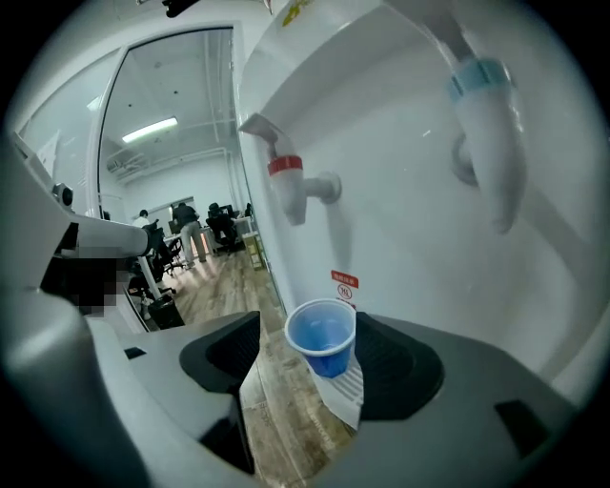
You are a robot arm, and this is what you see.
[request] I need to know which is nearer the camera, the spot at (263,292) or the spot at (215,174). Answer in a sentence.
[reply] The nearer one is the spot at (263,292).
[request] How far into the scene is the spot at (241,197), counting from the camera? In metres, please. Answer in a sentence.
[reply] It's about 3.87 m away.
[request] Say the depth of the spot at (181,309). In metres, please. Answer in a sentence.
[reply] Its depth is about 1.17 m.
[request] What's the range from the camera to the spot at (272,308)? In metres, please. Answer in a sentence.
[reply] It's roughly 0.99 m from the lens.
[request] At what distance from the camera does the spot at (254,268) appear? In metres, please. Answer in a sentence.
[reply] I'd say 1.82 m.
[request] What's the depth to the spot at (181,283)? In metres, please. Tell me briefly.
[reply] 1.87 m from the camera.
